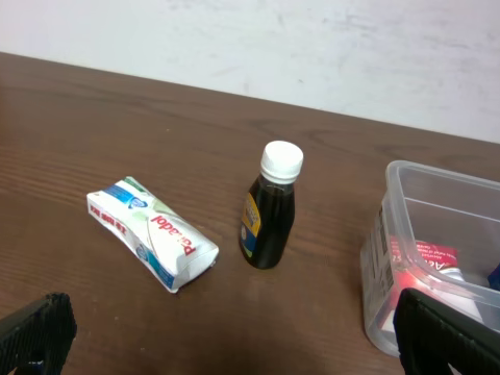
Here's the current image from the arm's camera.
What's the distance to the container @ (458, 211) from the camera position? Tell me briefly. From the lens, the container @ (458, 211) is about 29.0cm away.
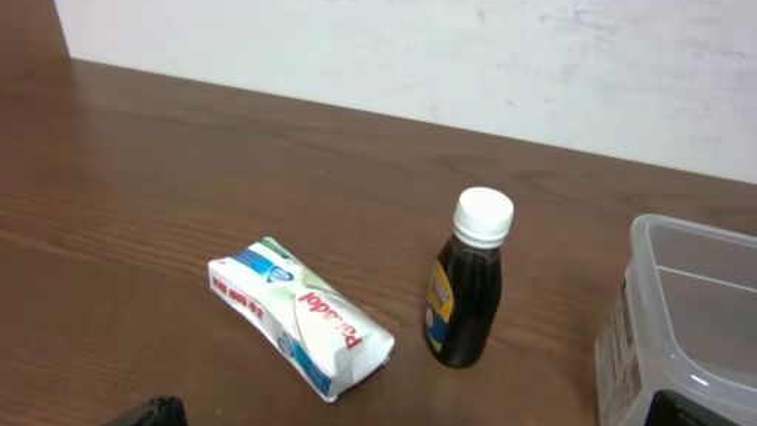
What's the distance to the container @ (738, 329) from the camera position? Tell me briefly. From the lens, the container @ (738, 329) is about 30.6cm away.
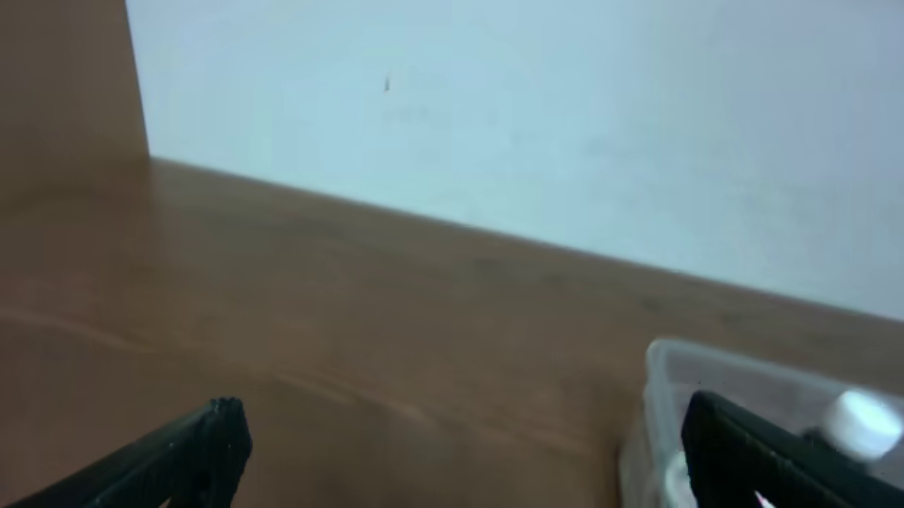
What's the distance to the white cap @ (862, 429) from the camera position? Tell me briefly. From the lens, the white cap @ (862, 429) is about 23.9cm away.
